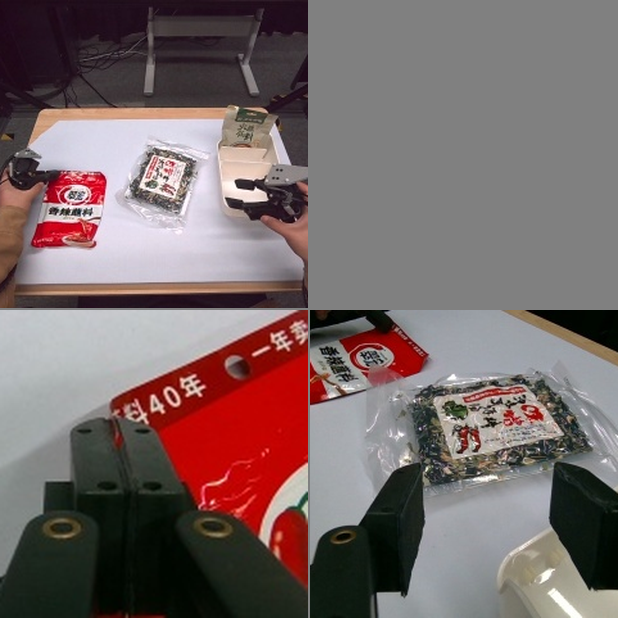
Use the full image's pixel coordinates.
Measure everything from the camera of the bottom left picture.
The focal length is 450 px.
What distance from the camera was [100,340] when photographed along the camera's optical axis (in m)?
0.14

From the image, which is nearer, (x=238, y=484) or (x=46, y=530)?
(x=46, y=530)

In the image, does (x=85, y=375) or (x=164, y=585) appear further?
(x=85, y=375)

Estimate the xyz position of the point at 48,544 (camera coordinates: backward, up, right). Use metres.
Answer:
(-0.070, -0.013, -0.017)

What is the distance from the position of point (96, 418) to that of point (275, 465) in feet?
0.17

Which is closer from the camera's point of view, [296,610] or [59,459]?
[296,610]

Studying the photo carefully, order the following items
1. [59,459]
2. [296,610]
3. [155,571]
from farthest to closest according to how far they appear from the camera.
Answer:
[59,459] > [155,571] > [296,610]

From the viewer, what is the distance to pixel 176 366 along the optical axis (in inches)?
5.60

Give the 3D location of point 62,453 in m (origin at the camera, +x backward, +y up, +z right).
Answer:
(-0.119, 0.003, -0.025)

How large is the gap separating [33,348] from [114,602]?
0.08m

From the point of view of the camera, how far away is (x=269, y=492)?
0.13 meters

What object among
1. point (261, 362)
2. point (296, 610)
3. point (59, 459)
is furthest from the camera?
point (261, 362)

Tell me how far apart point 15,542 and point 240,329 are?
102 millimetres

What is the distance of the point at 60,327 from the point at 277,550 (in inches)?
3.53

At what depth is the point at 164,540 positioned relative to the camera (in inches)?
3.23

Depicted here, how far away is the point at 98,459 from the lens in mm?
92

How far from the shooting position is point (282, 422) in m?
0.14

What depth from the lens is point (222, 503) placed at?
110 mm

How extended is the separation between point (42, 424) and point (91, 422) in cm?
1.4

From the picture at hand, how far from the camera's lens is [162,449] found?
97 mm

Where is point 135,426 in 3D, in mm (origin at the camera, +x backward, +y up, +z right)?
(-106, 9, -5)

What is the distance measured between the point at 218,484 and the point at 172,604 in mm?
38

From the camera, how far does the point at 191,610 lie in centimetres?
7.4
